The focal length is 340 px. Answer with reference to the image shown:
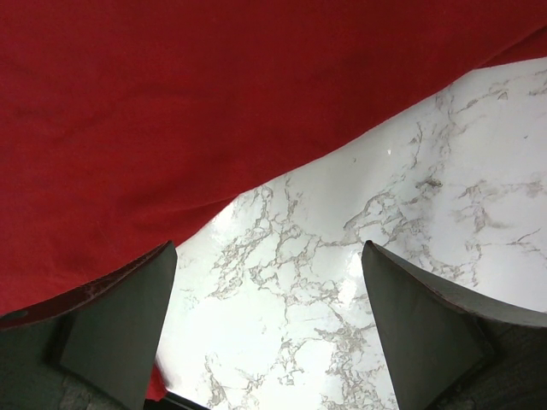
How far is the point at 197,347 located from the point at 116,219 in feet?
0.377

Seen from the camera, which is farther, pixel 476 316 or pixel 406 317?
pixel 406 317

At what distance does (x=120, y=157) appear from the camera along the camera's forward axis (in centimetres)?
22.2

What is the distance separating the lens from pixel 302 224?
207 millimetres

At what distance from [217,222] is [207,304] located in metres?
0.066

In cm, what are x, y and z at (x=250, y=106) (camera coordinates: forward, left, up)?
(18.6, 1.2, 5.6)

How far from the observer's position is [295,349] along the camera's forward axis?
23.6 cm

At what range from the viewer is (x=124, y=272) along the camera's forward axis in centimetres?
10.8

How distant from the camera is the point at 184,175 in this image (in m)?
0.211

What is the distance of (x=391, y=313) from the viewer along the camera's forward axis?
11.4cm

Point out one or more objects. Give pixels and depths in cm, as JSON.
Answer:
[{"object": "dark red t-shirt", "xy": [214, 102], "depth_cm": 19.2}]

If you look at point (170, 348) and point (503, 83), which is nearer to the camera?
point (503, 83)

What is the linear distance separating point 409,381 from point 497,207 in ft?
0.399

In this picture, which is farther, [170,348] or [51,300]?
[170,348]

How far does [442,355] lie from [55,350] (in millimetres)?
87

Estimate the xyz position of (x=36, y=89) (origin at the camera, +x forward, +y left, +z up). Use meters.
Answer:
(0.225, 0.160, 0.079)

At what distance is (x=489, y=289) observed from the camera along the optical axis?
189mm

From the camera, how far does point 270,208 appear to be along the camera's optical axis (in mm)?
210
